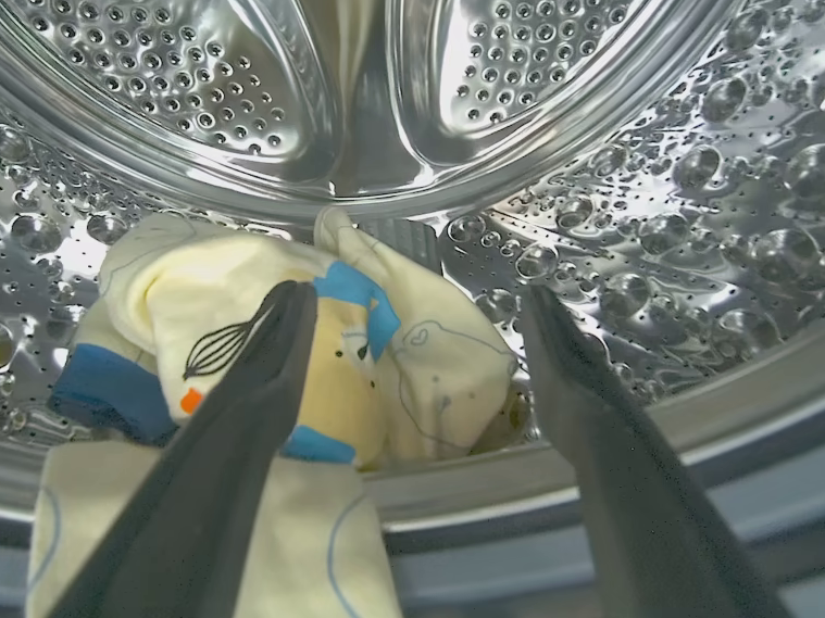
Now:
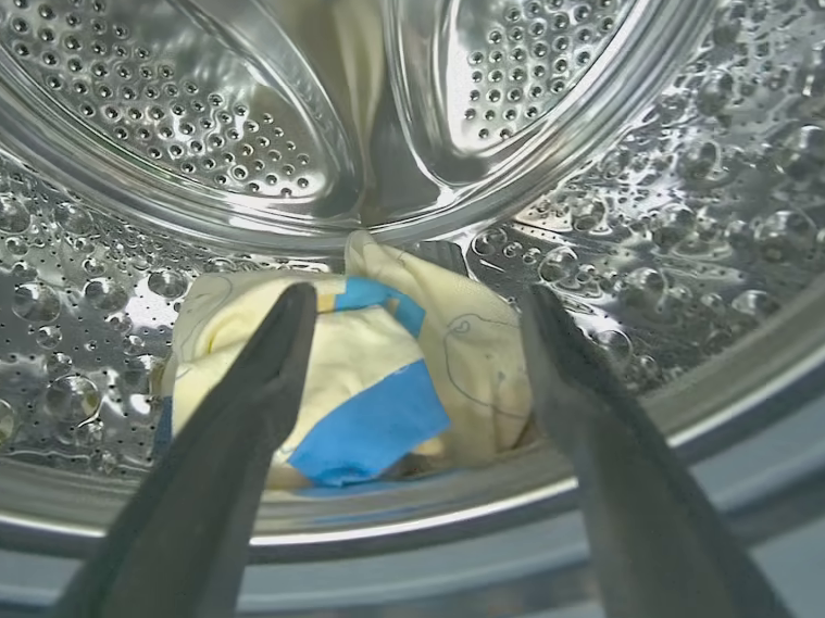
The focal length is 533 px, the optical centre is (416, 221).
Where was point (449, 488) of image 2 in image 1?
[400, 486]
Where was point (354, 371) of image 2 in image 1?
hidden
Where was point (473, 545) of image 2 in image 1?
[422, 552]
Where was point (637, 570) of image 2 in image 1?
on the gripper
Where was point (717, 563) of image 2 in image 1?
on the gripper
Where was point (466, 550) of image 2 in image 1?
[414, 556]
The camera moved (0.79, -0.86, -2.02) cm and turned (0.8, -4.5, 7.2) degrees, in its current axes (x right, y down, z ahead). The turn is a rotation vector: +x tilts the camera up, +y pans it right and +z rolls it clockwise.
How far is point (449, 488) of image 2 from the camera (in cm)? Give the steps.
Match in image 1: (400, 486)
Lens distortion: small
With the camera's turn undone = (400, 486) rotated by (-0.8, 4.5, -7.2) degrees = (476, 493)
Parallax in x = 476 − 449 = 27 px
Pixels from centre = 476 − 416 = 60 px
Depth = (focal length × move right − pixels from centre × move ahead) / parallax = (533 × 0.79 − 60 × (-2.02)) / 27 = (421.07 − (-121.2)) / 27 = 542.27 / 27 = 20.1 cm
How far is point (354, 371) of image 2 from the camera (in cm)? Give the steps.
Match in image 1: hidden, so can't triangulate
Estimated depth ≈ 23.6 cm
